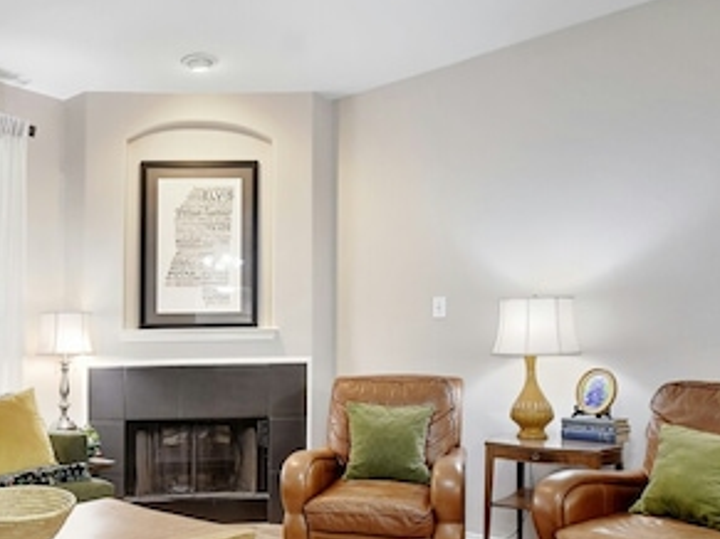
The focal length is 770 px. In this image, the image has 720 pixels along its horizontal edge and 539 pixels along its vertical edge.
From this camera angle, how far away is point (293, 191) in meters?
4.79

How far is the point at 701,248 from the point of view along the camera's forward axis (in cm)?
385

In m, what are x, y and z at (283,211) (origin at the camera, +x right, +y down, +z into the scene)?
(-0.49, -0.35, 4.77)

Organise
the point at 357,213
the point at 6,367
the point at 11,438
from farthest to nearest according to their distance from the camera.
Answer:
the point at 357,213
the point at 6,367
the point at 11,438

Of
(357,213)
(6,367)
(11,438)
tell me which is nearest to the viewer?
(11,438)

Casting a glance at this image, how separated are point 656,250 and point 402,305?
1.39 metres

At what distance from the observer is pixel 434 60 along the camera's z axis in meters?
4.56

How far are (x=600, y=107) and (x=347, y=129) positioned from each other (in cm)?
152

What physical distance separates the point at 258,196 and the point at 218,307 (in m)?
0.74

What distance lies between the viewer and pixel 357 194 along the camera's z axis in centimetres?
495

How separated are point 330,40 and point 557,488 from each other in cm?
245

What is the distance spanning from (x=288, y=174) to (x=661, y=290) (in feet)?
7.04

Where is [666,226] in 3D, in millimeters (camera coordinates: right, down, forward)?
(1384, -184, 3943)

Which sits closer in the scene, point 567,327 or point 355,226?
point 567,327

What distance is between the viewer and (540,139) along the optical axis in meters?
4.33

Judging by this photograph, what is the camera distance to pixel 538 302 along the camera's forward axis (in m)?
3.89

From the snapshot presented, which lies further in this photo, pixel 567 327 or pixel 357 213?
pixel 357 213

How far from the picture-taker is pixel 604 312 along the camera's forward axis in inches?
160

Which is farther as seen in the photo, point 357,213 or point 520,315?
point 357,213

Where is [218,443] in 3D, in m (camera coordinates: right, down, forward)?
(-0.89, 1.09, 4.66)

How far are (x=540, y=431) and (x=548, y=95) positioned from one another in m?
1.74

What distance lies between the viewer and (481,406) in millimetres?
4398

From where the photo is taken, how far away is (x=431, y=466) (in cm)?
374
